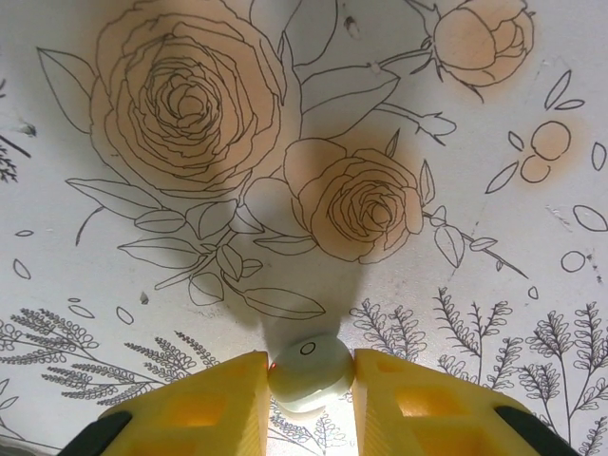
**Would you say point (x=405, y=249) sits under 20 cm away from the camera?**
Yep.

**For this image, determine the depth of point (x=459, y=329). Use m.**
0.097 m.

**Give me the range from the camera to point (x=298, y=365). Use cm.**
8.8 cm.

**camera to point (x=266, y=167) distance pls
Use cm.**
7.8 cm.

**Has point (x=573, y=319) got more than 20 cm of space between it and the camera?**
Nope.

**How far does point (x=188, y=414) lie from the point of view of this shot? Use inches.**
2.8 in.

